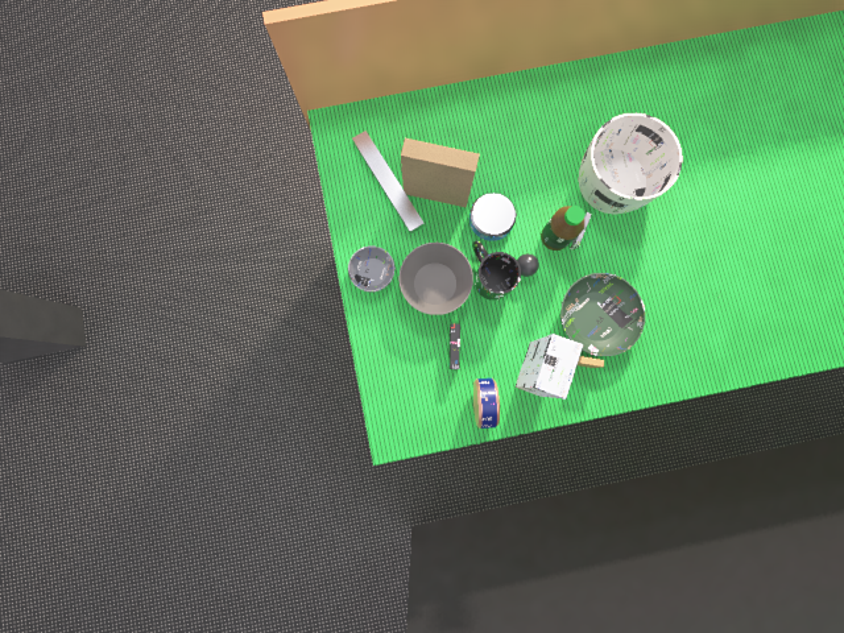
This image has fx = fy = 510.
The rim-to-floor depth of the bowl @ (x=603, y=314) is 31 millimetres.
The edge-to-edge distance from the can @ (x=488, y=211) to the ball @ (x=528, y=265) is 47 millimetres.
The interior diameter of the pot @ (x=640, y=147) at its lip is 148 millimetres.
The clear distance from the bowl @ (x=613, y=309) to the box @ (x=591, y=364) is 8 millimetres.
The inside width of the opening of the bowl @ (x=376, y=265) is 80 millimetres.
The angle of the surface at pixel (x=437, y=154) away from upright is 89 deg.
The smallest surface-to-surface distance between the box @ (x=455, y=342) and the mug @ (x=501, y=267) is 69 millimetres.
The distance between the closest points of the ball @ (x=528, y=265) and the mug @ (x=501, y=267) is 9 millimetres.
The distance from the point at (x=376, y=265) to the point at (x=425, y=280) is 95 millimetres.
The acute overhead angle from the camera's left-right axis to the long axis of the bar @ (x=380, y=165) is 59 deg.
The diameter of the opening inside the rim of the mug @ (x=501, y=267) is 66 millimetres.
